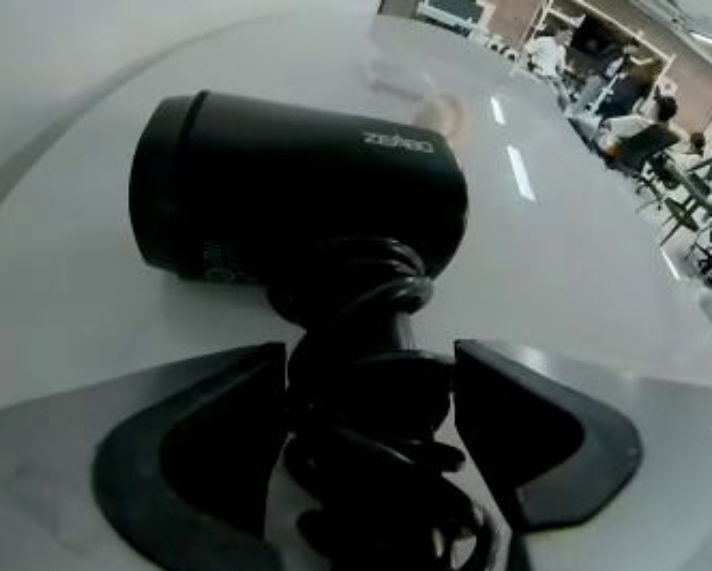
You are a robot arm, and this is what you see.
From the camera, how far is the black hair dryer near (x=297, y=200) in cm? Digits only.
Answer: 9
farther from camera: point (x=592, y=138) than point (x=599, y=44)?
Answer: No.
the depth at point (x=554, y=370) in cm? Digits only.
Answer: 9
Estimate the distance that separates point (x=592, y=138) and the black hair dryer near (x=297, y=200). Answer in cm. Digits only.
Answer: 327
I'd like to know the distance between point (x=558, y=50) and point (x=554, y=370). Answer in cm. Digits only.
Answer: 432
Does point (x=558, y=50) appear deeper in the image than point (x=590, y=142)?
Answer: Yes.
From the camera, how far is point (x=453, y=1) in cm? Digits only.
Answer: 248
